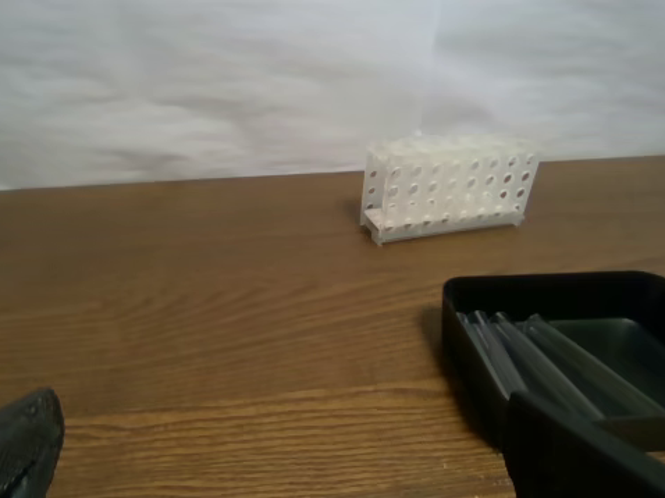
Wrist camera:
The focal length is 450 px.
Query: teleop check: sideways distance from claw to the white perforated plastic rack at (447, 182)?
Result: 14.9 cm right
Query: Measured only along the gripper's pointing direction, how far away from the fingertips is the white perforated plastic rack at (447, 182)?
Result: 38.4 cm
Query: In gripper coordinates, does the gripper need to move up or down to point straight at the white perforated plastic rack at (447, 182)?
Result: down
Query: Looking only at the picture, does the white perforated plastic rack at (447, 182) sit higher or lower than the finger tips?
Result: higher
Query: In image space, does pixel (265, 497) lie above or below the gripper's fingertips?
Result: below
